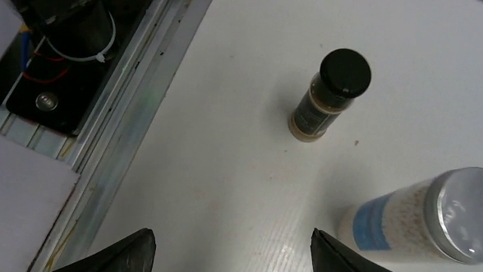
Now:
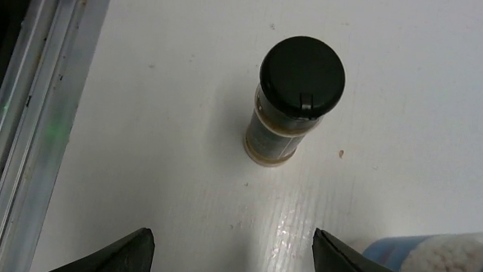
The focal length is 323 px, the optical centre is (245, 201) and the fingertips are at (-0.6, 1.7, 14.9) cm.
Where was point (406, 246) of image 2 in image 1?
[381, 202]
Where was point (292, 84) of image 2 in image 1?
[339, 76]
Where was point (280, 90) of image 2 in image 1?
[332, 78]
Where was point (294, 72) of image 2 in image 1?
[341, 69]
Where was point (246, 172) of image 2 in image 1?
[287, 142]
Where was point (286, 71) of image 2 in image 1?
[336, 67]
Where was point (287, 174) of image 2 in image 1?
[315, 149]
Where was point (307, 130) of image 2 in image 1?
[341, 109]
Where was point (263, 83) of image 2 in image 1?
[321, 72]
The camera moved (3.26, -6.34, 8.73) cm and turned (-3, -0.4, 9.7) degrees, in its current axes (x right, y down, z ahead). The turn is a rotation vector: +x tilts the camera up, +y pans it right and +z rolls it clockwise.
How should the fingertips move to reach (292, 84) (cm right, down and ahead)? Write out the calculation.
Same point in image 1: (339, 76)
Lens distortion: small
With the camera's turn undone = (339, 76) rotated by (3, 0.4, -9.7) degrees = (319, 41)
Disparity in y = 41 - 84 = -43 px
Pixels from centre = 41 - 201 = -160 px
Depth = (focal length · move down - pixels from centre · move ahead) / disparity = (323 · (-6.34) - (-160) · 8.73) / (-43) = (-2047.82 - (-1396.8)) / (-43) = -651.02 / (-43) = 15.1 cm
Right of the camera = (x - centre x) · depth / focal length = (292 - 245) · 15.1 / 323 = 2.2 cm
Down from the camera = (y - centre y) · depth / focal length = (84 - 201) · 15.1 / 323 = -5.5 cm
Offset = (right, down, depth) - fingertips = (2.2, -5.5, 15.1) - (-0.6, 1.7, 14.9) = (2.8, -7.2, 0.2) cm
Is that point where the fingertips would close? no
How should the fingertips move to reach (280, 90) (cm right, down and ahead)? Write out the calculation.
Same point in image 1: (332, 78)
Lens distortion: small
With the camera's turn undone = (332, 78) rotated by (3, 0.4, -9.7) degrees = (312, 45)
Disparity in y = 45 - 90 = -45 px
Pixels from centre = 45 - 201 = -156 px
Depth = (focal length · move down - pixels from centre · move ahead) / disparity = (323 · (-6.34) - (-156) · 8.73) / (-45) = (-2047.82 - (-1361.88)) / (-45) = -685.94 / (-45) = 15.2 cm
Right of the camera = (x - centre x) · depth / focal length = (280 - 245) · 15.2 / 323 = 1.6 cm
Down from the camera = (y - centre y) · depth / focal length = (90 - 201) · 15.2 / 323 = -5.2 cm
Offset = (right, down, depth) - fingertips = (1.6, -5.2, 15.2) - (-0.6, 1.7, 14.9) = (2.2, -6.9, 0.3) cm
Is that point where the fingertips would close? no
